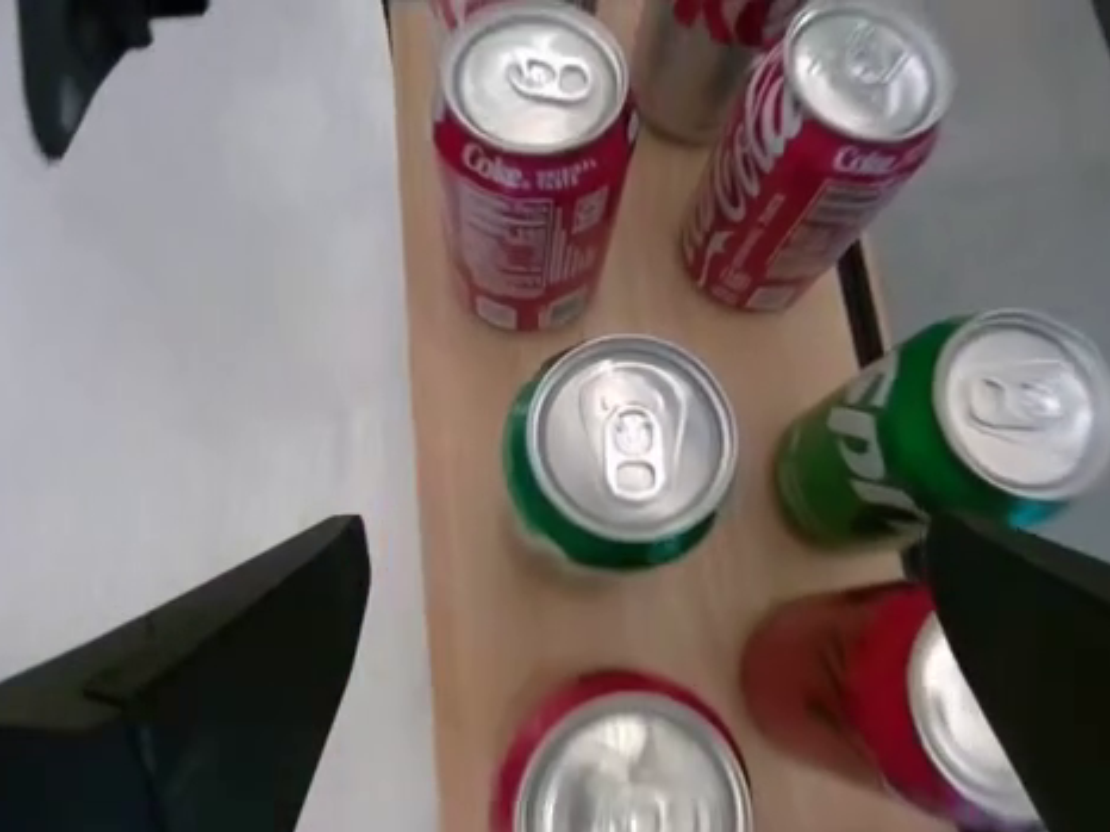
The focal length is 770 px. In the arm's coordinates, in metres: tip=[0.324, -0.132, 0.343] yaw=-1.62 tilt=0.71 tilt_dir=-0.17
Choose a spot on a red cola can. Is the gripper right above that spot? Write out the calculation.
Red cola can: pixel (856, 690)
Spot straight below the gripper: (545, 648)
Error right in the picture ≈ 0.078 m
Error up in the picture ≈ -0.017 m
Picture right, in the arm's axes = (cos(yaw), sin(yaw)) = (cos(-1.62), sin(-1.62)) = (-0.049, -0.999)
Picture up, in the arm's axes = (-sin(yaw), cos(yaw)) = (0.999, -0.049)
Move = error right × picture right + error up × picture up = 0.078 × (-0.049, -0.999) + (-0.017) × (0.999, -0.049) = (-0.021, -0.077) m
New position = tip + move = (0.324, -0.132) + (-0.021, -0.077) = (0.303, -0.209) m
Length of the move = √((-0.021)² + (-0.077)²) = 0.080 m
Lined up (within 0.02 m)? 0.080 ≥ 0.02, so no
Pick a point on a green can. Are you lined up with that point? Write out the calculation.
Green can: pixel (618, 425)
Spot straight below the gripper: (545, 648)
Error right in the picture ≈ 0.010 m
Error up in the picture ≈ 0.047 m
Picture right, in the arm's axes = (cos(yaw), sin(yaw)) = (cos(-1.62), sin(-1.62)) = (-0.049, -0.999)
Picture up, in the arm's axes = (-sin(yaw), cos(yaw)) = (0.999, -0.049)
Move = error right × picture right + error up × picture up = 0.010 × (-0.049, -0.999) + 0.047 × (0.999, -0.049) = (0.046, -0.012) m
New position = tip + move = (0.324, -0.132) + (0.046, -0.012) = (0.370, -0.144) m
Length of the move = √(0.046² + (-0.012)²) = 0.048 m
Lined up (within 0.02 m)? 0.048 ≥ 0.02, so no
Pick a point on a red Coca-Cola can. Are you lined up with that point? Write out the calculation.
Red Coca-Cola can: pixel (825, 144)
Spot straight below the gripper: (545, 648)
Error right in the picture ≈ 0.075 m
Error up in the picture ≈ 0.139 m
Picture right, in the arm's axes = (cos(yaw), sin(yaw)) = (cos(-1.62), sin(-1.62)) = (-0.049, -0.999)
Picture up, in the arm's axes = (-sin(yaw), cos(yaw)) = (0.999, -0.049)
Move = error right × picture right + error up × picture up = 0.075 × (-0.049, -0.999) + 0.139 × (0.999, -0.049) = (0.135, -0.082) m
New position = tip + move = (0.324, -0.132) + (0.135, -0.082) = (0.459, -0.214) m
Length of the move = √(0.135² + (-0.082)²) = 0.158 m
Lined up (within 0.02 m)? 0.158 ≥ 0.02, so no
